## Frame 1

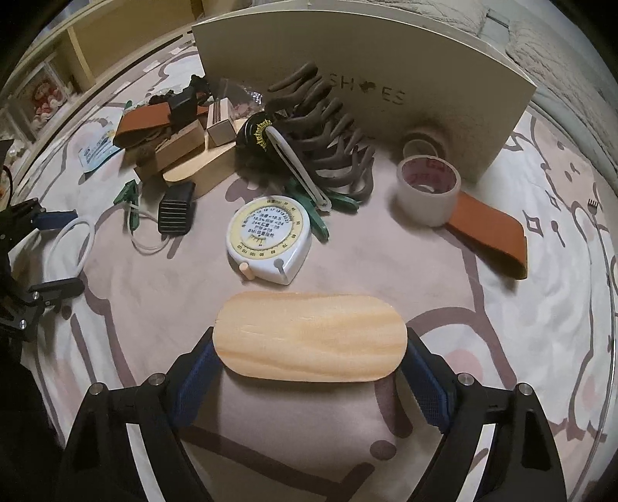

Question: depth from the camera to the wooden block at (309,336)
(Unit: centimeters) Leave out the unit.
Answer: 9.4

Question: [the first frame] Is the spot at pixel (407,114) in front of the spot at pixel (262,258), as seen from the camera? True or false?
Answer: False.

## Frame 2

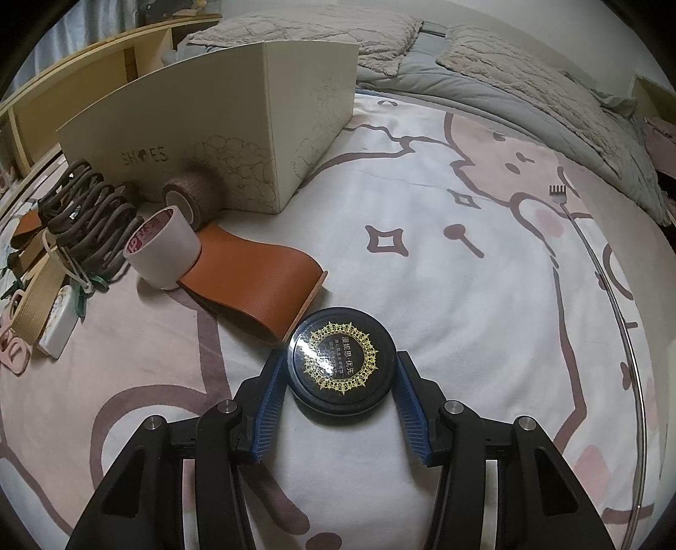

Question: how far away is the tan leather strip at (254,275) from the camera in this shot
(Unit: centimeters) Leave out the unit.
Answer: 11.6

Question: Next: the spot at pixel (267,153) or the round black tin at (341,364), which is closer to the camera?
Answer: round black tin at (341,364)

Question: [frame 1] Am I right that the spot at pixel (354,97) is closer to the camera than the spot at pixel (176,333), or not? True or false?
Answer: False.

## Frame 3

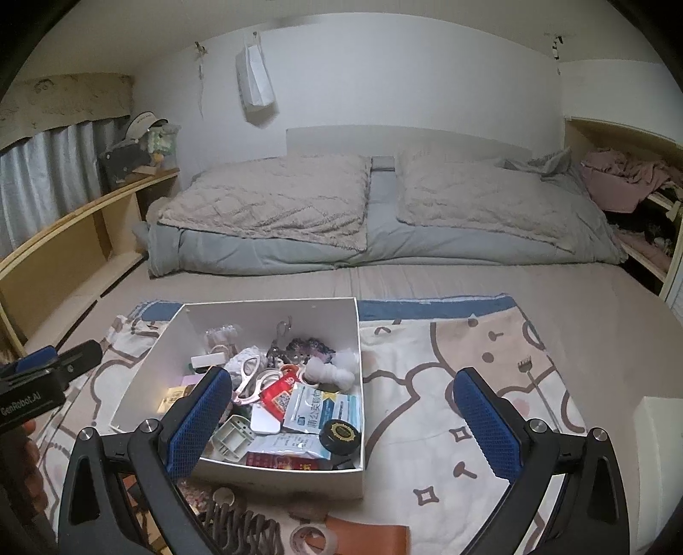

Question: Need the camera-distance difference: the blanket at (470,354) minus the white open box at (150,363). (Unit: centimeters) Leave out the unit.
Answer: 12.6

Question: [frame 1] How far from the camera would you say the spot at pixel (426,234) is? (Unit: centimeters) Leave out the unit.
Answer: 14.5

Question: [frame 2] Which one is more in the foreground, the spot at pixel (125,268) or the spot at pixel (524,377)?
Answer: spot at pixel (524,377)

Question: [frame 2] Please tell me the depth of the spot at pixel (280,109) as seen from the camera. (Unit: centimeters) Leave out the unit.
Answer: 12.1

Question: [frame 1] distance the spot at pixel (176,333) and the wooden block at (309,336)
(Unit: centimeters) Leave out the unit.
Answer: 8.0

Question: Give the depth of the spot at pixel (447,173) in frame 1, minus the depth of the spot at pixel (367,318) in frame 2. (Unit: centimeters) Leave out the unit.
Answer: 2.2

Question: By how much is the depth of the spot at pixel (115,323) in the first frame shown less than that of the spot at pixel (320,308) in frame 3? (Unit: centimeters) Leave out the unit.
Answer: 28.5

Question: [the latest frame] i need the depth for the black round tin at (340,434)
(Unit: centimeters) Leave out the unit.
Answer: 27.1

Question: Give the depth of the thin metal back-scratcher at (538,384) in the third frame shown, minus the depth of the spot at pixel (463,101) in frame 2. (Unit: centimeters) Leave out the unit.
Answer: -15.7

